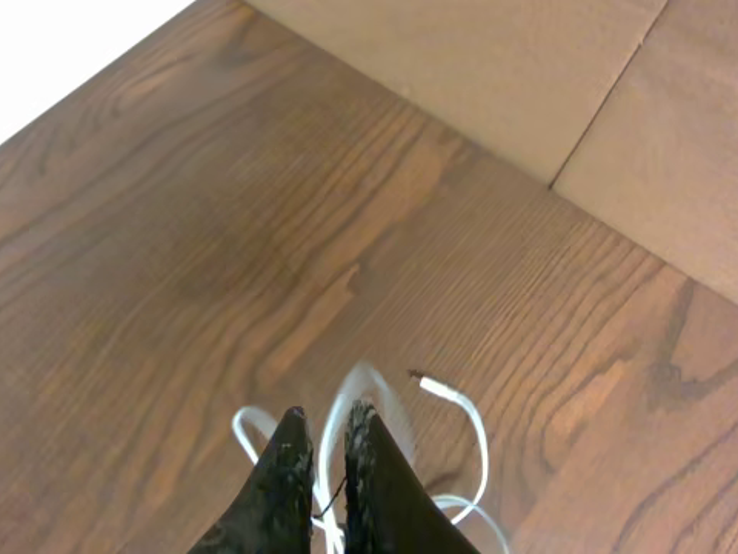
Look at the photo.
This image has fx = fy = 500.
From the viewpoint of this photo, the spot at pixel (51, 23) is 16.5 in away.
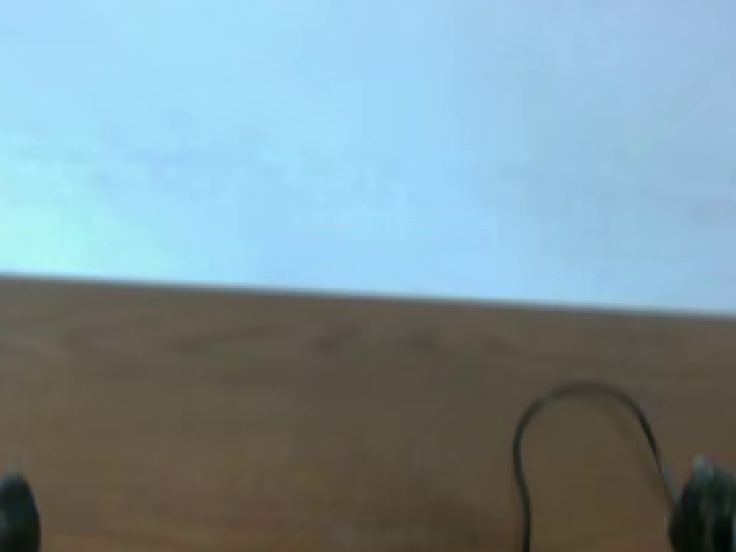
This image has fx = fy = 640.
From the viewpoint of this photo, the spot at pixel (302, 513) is 17.5 in away.
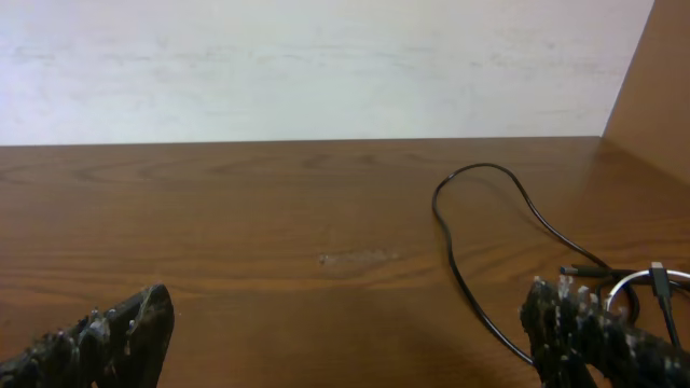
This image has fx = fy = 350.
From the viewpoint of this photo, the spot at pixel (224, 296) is 12.4 in away.
